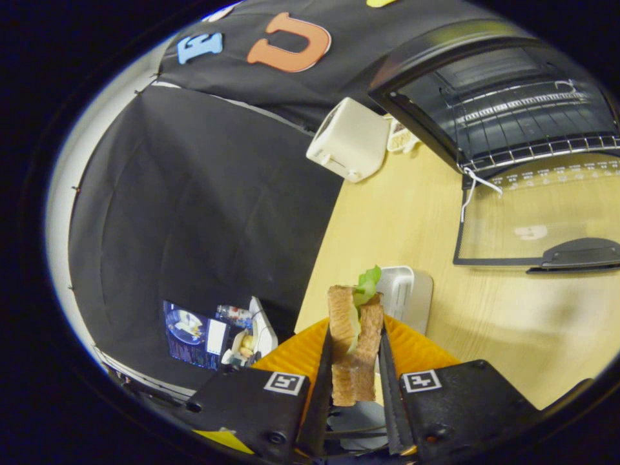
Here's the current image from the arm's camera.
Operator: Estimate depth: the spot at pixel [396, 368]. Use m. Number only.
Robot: 0.067
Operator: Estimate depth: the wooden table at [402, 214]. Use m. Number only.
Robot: 0.330
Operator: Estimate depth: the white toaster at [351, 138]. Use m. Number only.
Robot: 0.383
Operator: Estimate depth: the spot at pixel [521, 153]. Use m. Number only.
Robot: 0.129
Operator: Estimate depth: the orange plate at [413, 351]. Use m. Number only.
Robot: 0.078
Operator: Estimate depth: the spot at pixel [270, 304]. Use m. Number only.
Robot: 1.054
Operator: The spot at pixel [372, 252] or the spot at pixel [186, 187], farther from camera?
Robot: spot at pixel [186, 187]
